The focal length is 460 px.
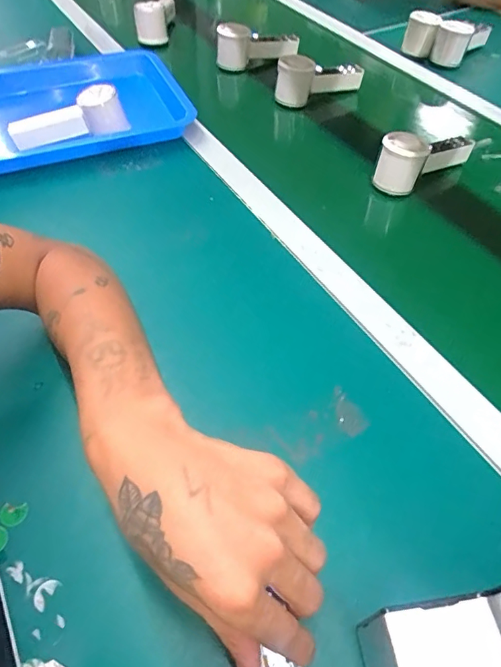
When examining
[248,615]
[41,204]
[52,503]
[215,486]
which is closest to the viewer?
[248,615]

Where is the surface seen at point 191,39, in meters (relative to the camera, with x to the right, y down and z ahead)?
(-0.198, -0.990, 1.538)

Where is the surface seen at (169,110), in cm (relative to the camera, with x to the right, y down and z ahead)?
(-12.8, -35.2, 71.9)

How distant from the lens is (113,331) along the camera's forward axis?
30.8cm

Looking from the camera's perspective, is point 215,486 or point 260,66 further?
point 260,66

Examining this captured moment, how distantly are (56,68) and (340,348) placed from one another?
719 millimetres

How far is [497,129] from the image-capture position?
0.731 metres

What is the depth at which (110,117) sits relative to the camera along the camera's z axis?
625mm

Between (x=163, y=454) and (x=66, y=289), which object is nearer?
(x=163, y=454)

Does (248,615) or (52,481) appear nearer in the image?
(248,615)

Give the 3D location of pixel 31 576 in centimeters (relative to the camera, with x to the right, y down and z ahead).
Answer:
(-14.7, 16.3, 30.5)

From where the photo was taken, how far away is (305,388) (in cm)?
41.1

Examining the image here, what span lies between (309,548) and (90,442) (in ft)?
0.434

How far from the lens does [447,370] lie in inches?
16.26

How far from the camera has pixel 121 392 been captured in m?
0.260

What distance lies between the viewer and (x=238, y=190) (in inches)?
23.71

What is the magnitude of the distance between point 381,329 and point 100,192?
1.345 feet

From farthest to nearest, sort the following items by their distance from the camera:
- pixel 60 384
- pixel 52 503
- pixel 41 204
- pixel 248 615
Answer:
pixel 41 204
pixel 60 384
pixel 52 503
pixel 248 615

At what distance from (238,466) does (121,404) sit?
0.073m

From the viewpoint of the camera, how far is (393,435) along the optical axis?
0.369 meters

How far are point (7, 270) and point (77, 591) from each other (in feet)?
0.747

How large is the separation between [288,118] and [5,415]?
25.09 inches

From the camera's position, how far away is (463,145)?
2.002ft
